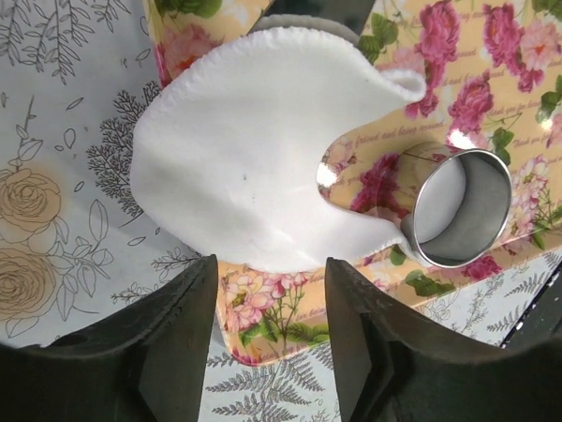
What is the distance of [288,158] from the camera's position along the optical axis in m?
0.147

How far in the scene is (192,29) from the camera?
0.596ft

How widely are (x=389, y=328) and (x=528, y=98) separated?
0.826ft

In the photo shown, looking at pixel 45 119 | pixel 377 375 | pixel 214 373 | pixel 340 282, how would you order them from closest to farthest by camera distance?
pixel 377 375
pixel 340 282
pixel 45 119
pixel 214 373

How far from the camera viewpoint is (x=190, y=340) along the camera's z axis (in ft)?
0.336

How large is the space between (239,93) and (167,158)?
0.035m

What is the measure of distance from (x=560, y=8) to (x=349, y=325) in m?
0.272

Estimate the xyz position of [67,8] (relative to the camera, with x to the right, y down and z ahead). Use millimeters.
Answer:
(-88, -83, 165)

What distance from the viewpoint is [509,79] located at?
0.835 ft

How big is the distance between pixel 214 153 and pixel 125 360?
9.0 cm

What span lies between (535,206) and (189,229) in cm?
26.3

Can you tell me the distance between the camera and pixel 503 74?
0.252m

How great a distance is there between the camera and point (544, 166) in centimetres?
29.0

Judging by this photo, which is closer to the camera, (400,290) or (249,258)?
(249,258)

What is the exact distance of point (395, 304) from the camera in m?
0.098

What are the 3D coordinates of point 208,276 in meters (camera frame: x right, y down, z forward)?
(-0.023, 0.021, 0.128)

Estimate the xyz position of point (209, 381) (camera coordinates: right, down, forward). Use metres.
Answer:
(-0.043, 0.102, 0.238)

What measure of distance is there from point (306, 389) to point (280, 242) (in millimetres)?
141

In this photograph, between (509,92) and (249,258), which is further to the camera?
(509,92)

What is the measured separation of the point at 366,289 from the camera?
0.108m

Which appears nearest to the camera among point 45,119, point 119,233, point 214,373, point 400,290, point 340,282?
point 340,282

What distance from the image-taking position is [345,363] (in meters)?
0.111

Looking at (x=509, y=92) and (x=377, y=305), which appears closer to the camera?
(x=377, y=305)
